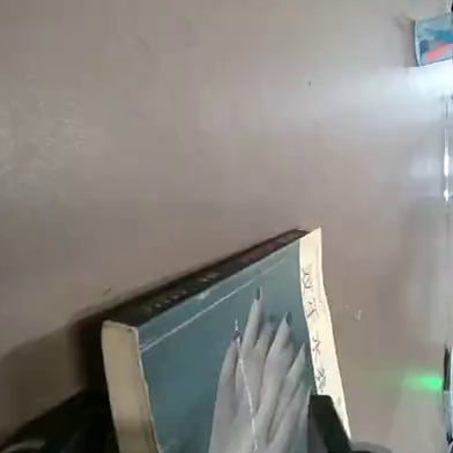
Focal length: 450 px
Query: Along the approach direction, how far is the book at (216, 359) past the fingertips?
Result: Roughly 1.6 cm.
